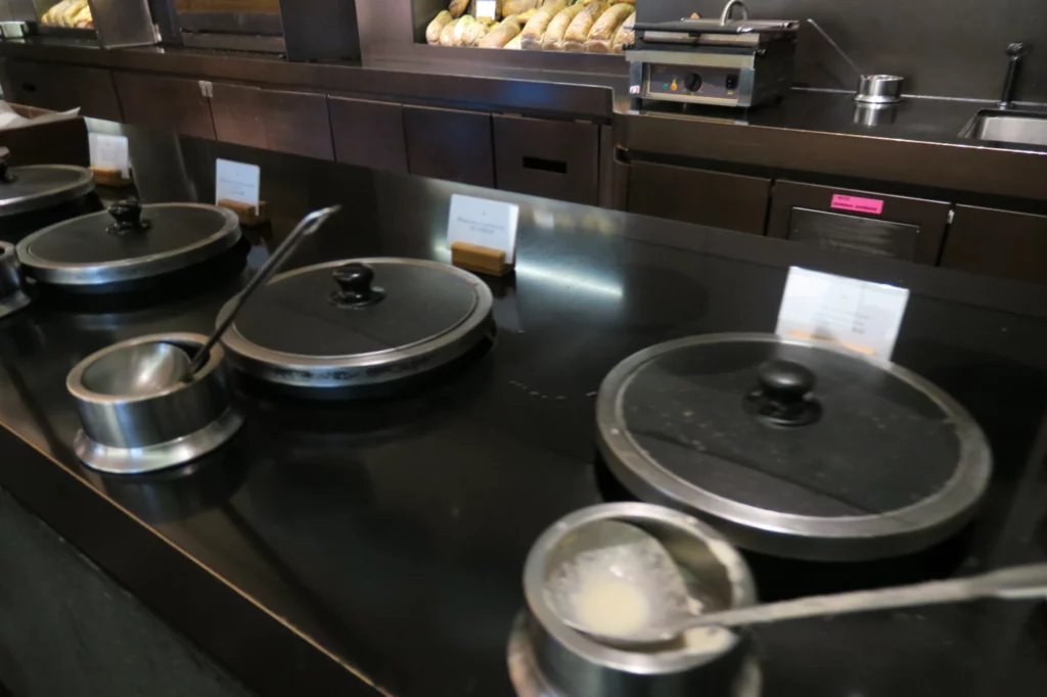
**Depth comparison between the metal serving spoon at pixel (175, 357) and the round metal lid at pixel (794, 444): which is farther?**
The more distant is the metal serving spoon.

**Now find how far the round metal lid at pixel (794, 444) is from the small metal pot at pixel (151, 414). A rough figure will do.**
roughly 567 millimetres

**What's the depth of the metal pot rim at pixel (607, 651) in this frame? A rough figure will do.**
The metal pot rim at pixel (607, 651) sits about 609 millimetres away.

